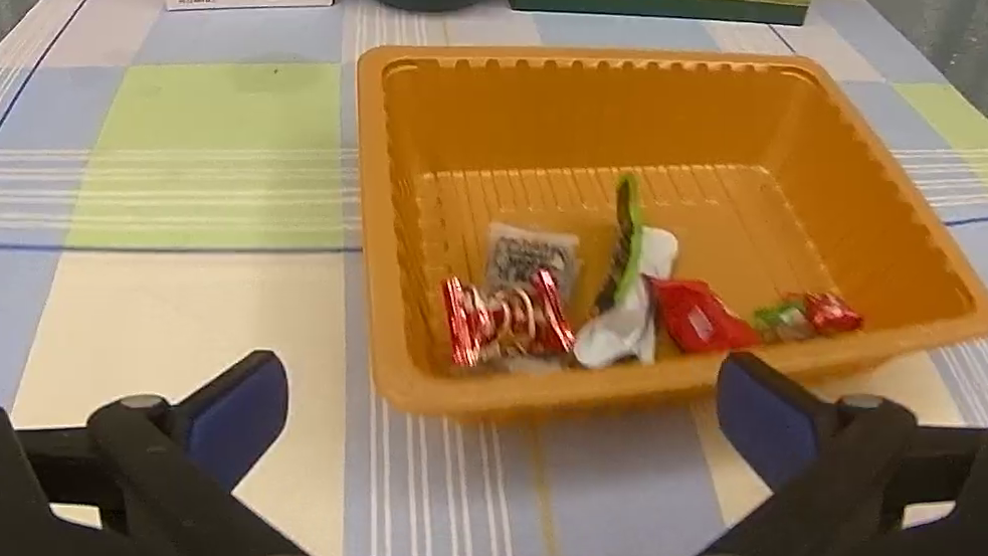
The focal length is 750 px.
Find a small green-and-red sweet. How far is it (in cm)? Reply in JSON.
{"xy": [802, 315], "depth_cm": 34.6}
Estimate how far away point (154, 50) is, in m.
0.49
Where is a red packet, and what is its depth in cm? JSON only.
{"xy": [697, 315], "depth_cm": 32.4}
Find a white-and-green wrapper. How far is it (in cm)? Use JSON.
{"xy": [631, 267], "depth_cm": 33.4}
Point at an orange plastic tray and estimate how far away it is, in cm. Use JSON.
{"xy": [877, 187], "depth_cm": 36.3}
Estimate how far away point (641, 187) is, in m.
0.42
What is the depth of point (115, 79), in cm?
45.5
